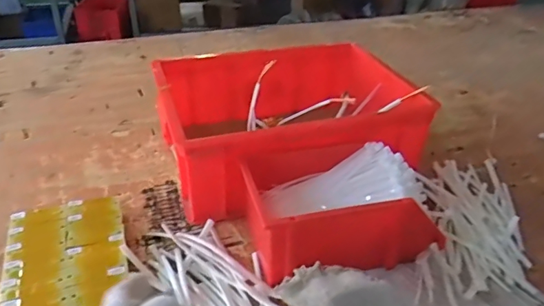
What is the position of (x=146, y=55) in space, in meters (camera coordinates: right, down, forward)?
(-0.360, -0.279, 1.367)

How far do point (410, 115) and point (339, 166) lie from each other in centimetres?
24.9

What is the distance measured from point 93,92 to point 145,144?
306 mm

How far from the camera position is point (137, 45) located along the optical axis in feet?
4.728

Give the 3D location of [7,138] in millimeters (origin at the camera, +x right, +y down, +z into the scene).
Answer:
(-511, -29, 924)

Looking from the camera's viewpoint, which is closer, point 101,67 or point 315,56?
point 315,56

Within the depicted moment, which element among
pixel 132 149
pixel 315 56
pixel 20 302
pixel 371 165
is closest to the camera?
pixel 20 302

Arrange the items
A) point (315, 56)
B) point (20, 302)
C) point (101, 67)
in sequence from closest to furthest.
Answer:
1. point (20, 302)
2. point (315, 56)
3. point (101, 67)

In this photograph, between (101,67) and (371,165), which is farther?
(101,67)

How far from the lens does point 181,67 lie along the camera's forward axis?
3.037 ft

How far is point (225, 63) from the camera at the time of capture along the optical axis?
0.950m

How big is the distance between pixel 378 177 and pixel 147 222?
34.7 centimetres

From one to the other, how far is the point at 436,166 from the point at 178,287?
56.4cm

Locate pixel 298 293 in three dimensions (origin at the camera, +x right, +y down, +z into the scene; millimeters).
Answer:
(28, 148, 503)

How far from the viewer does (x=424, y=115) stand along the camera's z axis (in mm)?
858

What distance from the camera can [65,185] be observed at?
2.601 ft

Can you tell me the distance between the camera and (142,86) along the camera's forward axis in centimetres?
117.0

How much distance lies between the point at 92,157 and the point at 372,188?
51.3cm

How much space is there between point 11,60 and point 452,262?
4.000 ft

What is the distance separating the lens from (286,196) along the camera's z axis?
689mm

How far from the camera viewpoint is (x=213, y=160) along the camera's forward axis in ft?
2.203

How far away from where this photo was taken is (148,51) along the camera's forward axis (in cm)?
139.8
